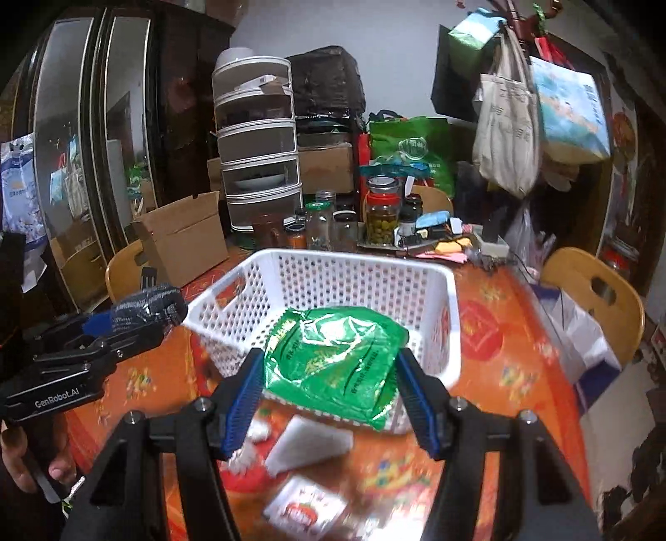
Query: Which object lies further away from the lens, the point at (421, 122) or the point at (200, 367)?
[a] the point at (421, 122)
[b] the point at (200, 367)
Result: a
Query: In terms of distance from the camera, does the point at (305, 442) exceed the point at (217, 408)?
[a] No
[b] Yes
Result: b
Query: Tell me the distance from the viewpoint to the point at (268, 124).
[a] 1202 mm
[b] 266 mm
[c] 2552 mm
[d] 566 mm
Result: d
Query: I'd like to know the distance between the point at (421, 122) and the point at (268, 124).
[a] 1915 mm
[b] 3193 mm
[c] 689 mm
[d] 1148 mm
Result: c
